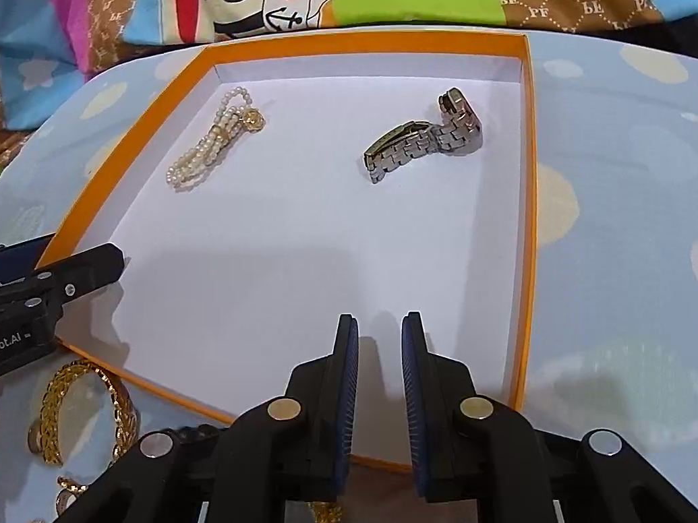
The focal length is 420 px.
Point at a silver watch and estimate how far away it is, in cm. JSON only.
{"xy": [424, 138], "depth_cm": 18.7}
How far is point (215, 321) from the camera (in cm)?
15.3
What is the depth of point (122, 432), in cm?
12.2
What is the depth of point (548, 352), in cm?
12.7
